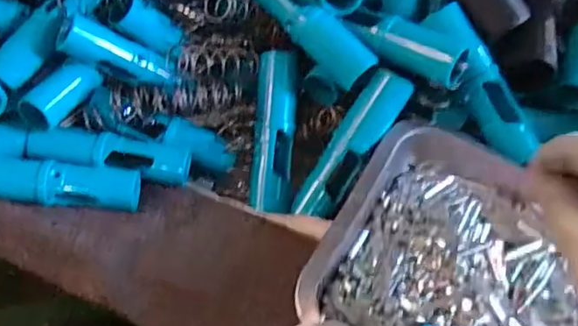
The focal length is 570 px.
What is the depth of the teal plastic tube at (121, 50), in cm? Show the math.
Opposite edges: (61, 29), (176, 80)
True size ≈ 9.1 cm
Size in the image = √((176 − 61)² + (80 − 29)²) = 126 px
Distance = focal length × true size ÷ size in the image = 570 × 9.1 ÷ 126 = 41.2 cm
